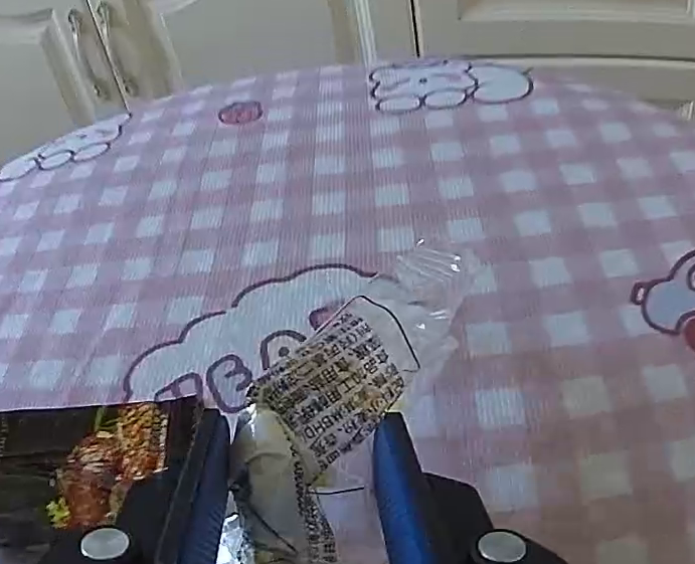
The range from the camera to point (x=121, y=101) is 81.0 cm.
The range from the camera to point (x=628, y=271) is 19.1 cm.
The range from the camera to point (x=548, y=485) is 14.6 cm.
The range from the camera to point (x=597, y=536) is 13.4 cm.
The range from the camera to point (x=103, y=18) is 71.9 cm.
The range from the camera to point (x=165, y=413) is 17.5 cm.
